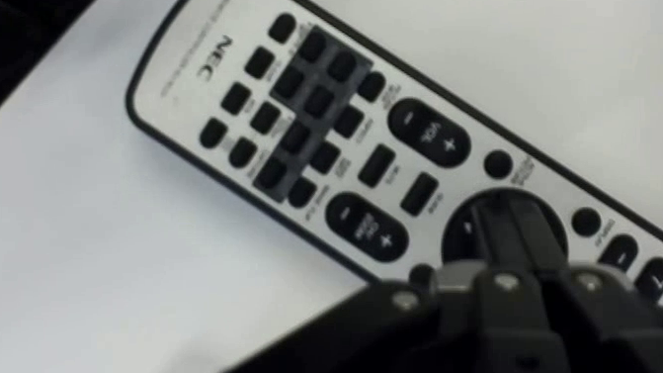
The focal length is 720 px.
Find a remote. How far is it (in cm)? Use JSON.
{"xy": [355, 153], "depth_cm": 18.8}
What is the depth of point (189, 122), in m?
0.192
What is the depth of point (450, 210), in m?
0.186
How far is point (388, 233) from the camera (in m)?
0.187
